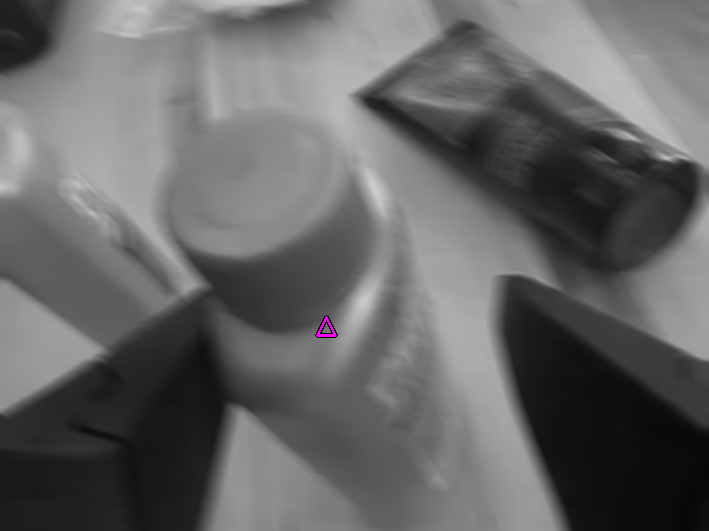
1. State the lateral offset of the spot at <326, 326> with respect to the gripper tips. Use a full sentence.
The lateral move that lines the hand up with the spot at <326, 326> is 1.0 centimeters left.
